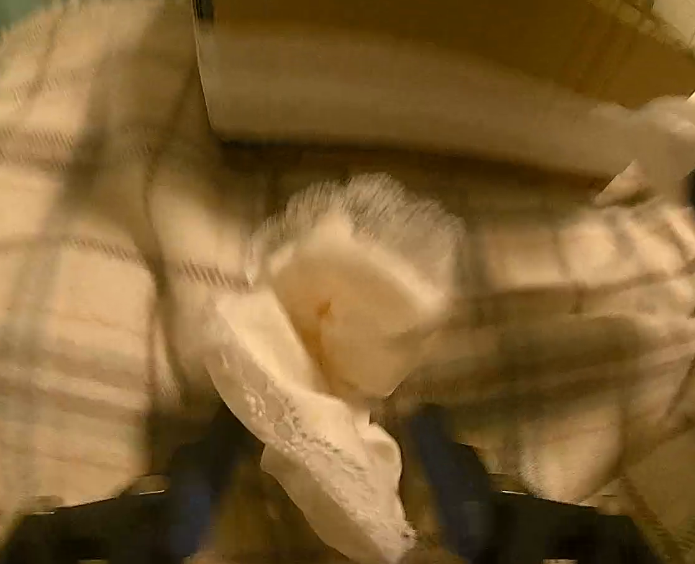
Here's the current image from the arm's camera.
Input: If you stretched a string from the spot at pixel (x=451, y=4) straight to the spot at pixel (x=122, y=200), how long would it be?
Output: Just about 132 millimetres.
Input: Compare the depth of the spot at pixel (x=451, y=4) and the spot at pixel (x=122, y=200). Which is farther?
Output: The spot at pixel (x=122, y=200).
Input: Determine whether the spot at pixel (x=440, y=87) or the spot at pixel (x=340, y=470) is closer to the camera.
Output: The spot at pixel (x=340, y=470) is nearer.
